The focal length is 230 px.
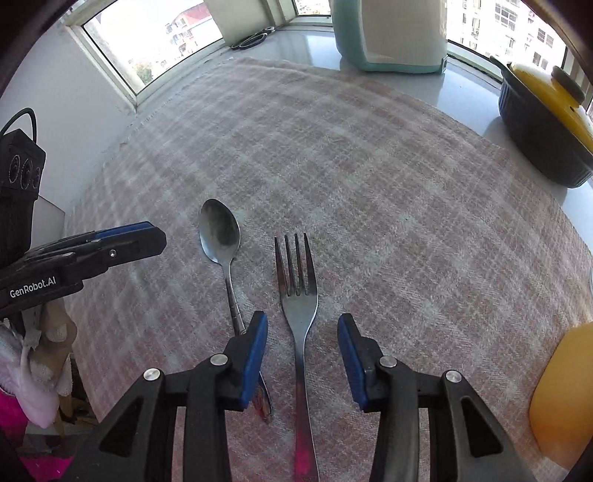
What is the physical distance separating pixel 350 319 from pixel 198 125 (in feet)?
0.95

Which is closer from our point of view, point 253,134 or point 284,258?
point 284,258

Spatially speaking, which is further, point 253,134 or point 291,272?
point 253,134

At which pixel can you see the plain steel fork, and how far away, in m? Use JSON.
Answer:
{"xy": [298, 296], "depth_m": 0.141}

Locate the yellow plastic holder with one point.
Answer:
(563, 400)

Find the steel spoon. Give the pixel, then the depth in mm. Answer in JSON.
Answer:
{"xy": [220, 237], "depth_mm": 165}

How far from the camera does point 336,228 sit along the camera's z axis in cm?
15.1

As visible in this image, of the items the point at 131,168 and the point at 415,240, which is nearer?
the point at 415,240

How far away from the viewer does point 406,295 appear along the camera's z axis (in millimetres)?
126

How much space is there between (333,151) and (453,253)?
12.2 cm

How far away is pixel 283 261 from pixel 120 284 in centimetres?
18.1

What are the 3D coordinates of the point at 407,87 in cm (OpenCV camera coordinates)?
(12.9, -20.3, 19.1)

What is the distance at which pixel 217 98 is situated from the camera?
0.850 feet

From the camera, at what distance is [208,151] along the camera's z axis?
21.2 centimetres

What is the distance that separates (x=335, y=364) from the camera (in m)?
0.12

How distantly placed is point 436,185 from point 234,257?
0.16 metres

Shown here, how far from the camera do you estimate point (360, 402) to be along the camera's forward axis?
0.07 metres

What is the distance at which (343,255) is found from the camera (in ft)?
0.47

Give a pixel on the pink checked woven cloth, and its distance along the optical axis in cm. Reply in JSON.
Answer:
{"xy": [407, 193], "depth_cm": 14.7}

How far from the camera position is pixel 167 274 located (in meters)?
0.17

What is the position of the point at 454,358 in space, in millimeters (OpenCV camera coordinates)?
(96, 61, 106)
